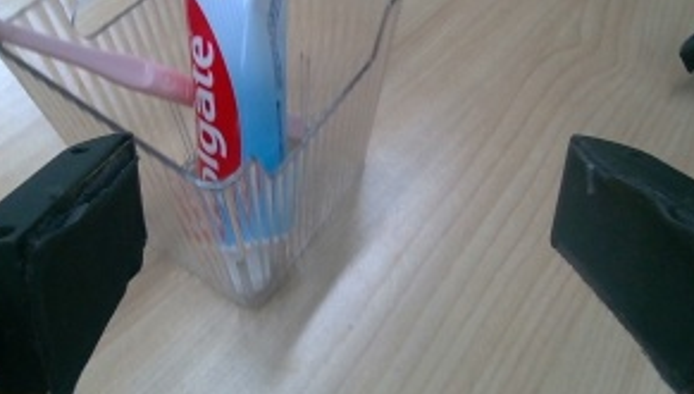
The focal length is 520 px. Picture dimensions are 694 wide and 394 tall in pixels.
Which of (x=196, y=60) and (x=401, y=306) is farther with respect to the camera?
(x=401, y=306)

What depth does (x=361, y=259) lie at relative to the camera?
24.2 centimetres

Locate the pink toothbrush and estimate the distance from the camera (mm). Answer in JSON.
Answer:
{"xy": [27, 32], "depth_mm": 170}

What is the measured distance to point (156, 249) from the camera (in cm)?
23.4

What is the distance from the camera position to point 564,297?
0.237 m

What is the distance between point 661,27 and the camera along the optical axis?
342mm

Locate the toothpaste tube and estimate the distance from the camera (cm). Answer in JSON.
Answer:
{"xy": [237, 27], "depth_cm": 17.5}

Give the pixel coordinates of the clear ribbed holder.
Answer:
(313, 122)

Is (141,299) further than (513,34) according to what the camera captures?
No

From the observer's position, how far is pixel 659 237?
7.7 cm

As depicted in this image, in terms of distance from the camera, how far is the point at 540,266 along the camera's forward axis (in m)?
0.245

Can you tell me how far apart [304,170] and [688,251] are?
13.3 cm

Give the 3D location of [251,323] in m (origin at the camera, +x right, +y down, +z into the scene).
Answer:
(-0.041, 0.054, 0.223)

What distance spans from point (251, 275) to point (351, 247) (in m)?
0.055

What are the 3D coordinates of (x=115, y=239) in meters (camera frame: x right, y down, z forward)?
(-0.039, 0.007, 0.086)

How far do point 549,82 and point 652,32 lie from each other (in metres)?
0.091

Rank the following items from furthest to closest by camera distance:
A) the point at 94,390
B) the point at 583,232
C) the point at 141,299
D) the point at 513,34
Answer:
1. the point at 513,34
2. the point at 141,299
3. the point at 94,390
4. the point at 583,232

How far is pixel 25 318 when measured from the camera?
0.066 meters

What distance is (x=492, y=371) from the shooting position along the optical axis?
0.219m

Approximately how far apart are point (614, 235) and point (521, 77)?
0.245 m
